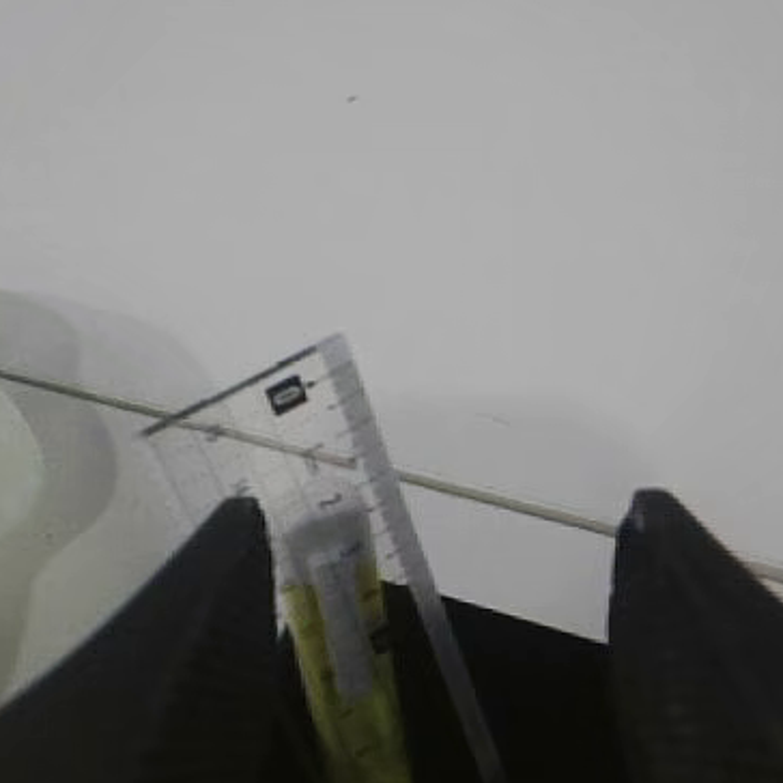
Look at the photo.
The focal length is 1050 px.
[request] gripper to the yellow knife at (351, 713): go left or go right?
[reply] left
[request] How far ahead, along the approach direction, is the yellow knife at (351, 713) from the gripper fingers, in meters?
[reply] roughly 0.031 m
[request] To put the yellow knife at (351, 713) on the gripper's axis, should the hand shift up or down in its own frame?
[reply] down
